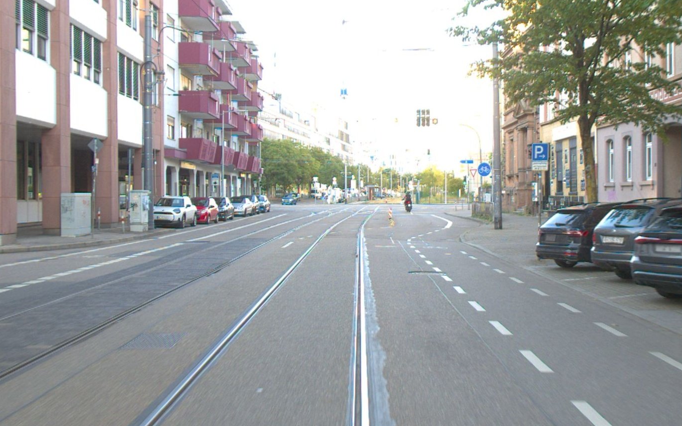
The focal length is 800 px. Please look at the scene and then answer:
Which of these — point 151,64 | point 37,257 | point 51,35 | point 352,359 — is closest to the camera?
point 352,359

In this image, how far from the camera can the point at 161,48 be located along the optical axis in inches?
1770

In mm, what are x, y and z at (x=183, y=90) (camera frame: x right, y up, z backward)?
(-9509, 7053, -49328)

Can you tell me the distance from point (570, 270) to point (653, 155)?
43.6 feet

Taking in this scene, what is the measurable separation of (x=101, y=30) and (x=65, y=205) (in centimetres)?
895

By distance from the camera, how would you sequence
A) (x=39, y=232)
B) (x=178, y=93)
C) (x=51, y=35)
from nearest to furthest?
(x=51, y=35)
(x=39, y=232)
(x=178, y=93)

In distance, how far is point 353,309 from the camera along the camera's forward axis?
424 inches

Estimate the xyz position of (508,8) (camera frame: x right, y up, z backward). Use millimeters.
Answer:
(3824, 4453, -18134)

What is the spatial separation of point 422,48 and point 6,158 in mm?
18123

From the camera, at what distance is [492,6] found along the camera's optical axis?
1783 cm

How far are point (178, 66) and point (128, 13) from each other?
29.6ft

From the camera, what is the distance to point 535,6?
18173mm

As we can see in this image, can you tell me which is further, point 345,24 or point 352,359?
point 345,24

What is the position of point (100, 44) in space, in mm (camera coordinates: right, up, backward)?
(-10489, 7042, -35795)

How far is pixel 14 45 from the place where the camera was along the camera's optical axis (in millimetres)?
26026

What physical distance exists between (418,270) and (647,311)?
6542 mm

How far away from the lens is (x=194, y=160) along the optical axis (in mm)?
50838

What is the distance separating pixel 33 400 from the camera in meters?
6.23

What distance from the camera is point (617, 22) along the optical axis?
19824mm

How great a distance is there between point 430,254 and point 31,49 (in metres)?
16.2

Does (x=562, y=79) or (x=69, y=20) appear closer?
(x=562, y=79)

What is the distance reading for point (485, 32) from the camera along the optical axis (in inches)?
738
